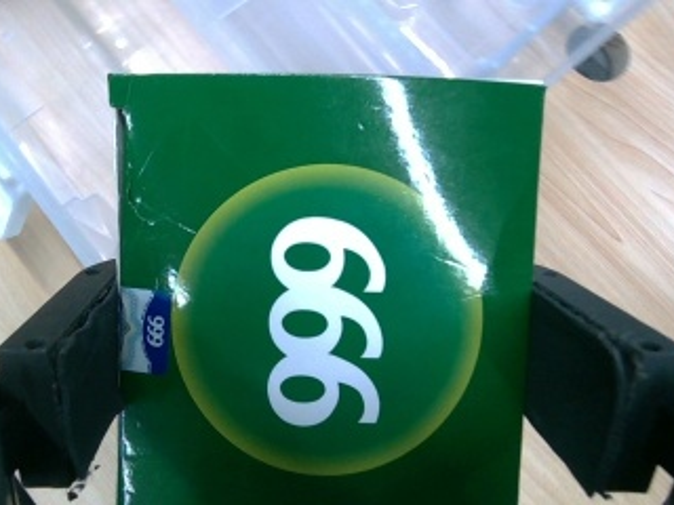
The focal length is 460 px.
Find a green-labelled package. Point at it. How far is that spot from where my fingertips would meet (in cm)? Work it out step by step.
Where the fingertips would meet: at (307, 279), depth: about 11.2 cm
Green-labelled package: at (329, 194), depth: about 7.8 cm
Ahead = object depth - fingertip depth = 7.8 - 11.2 = -3.4 cm
Right of the fingertips: about 0.1 cm
Down from the fingertips: about -1.6 cm
Total distance = sqrt(ahead^2 + right^2 + down^2) = sqrt((-3.4)^2 + 0.1^2 + (-1.6)^2) = 3.8 cm
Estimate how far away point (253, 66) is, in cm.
33.9
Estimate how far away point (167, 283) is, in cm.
8.1
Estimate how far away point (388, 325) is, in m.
0.080
